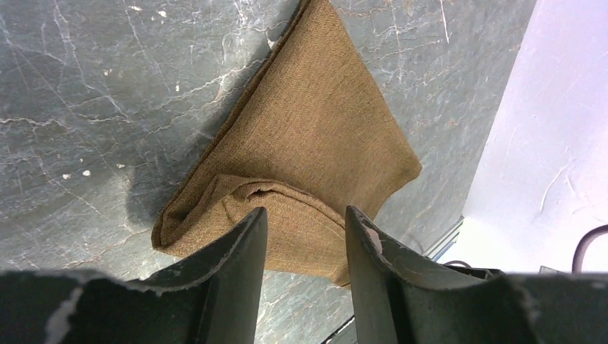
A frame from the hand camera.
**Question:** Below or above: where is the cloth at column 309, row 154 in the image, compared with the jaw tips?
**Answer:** above

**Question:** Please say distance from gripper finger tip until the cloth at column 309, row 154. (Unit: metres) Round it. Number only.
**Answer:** 0.09

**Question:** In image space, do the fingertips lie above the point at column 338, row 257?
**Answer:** yes

